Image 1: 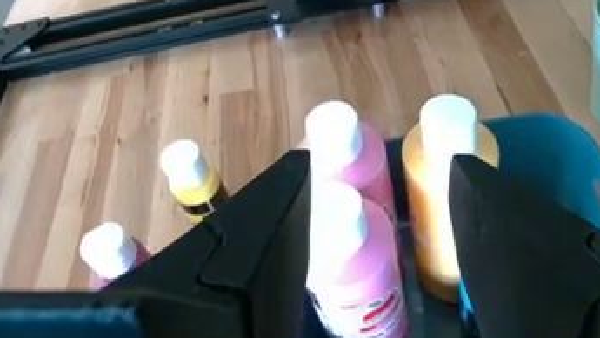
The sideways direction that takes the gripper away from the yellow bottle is right.
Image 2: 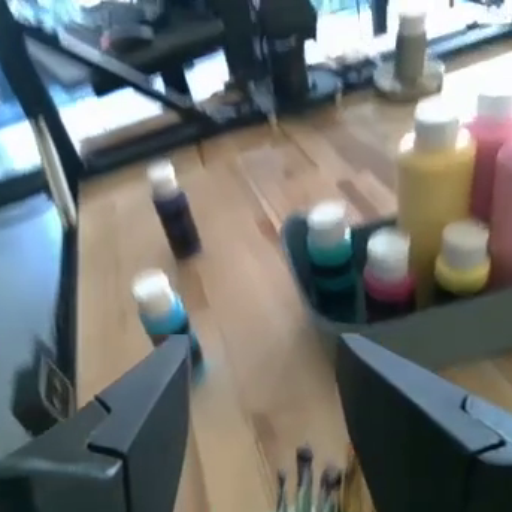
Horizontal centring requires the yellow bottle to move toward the left.
